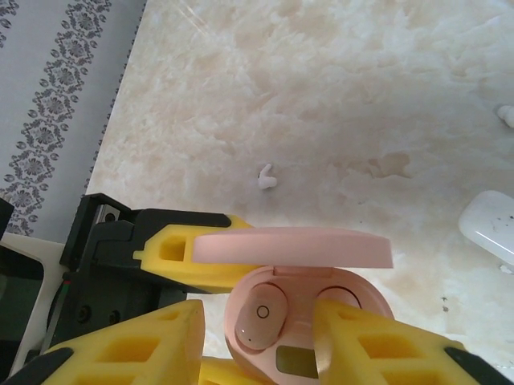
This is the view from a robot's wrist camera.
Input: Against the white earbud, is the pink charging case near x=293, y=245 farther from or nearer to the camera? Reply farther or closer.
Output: closer
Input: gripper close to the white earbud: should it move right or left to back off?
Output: left
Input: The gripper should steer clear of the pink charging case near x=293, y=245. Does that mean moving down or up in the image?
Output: down
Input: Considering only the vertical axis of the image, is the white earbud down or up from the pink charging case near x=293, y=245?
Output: up
